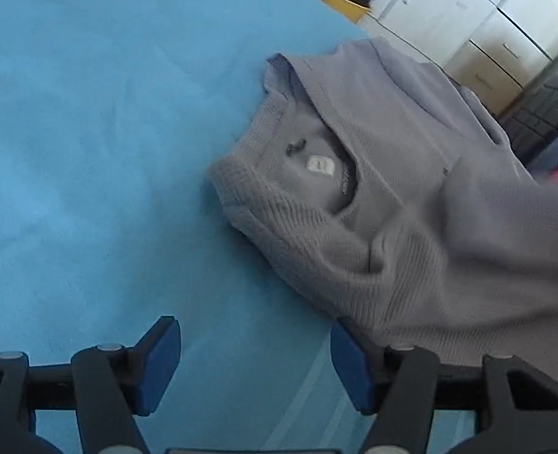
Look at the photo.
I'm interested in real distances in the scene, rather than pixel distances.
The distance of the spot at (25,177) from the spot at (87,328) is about 7cm.
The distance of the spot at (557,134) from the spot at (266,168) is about 110cm.
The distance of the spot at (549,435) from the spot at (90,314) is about 15cm.
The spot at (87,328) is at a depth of 16cm.
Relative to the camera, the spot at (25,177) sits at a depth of 18cm.
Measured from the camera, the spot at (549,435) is 6cm away.
